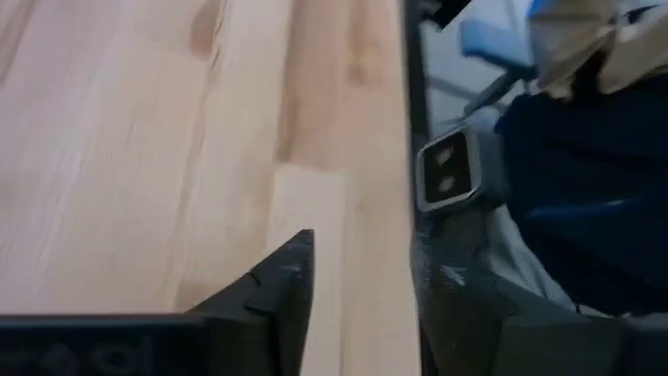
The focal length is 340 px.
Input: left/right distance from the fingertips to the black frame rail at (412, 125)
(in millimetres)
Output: Around 51 mm right.
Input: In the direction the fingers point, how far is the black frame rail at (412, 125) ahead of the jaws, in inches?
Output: The black frame rail at (412, 125): 7.1 in.
